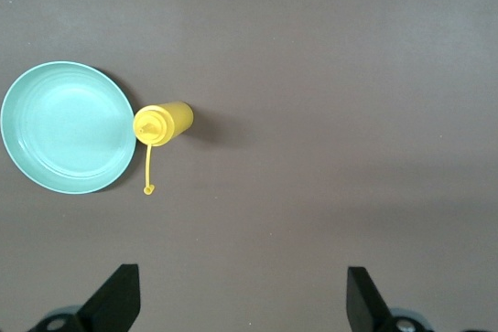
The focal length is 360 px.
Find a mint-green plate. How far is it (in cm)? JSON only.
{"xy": [67, 118], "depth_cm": 53.6}
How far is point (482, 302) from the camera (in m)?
0.61
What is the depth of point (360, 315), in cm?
12.6
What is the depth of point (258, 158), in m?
0.56
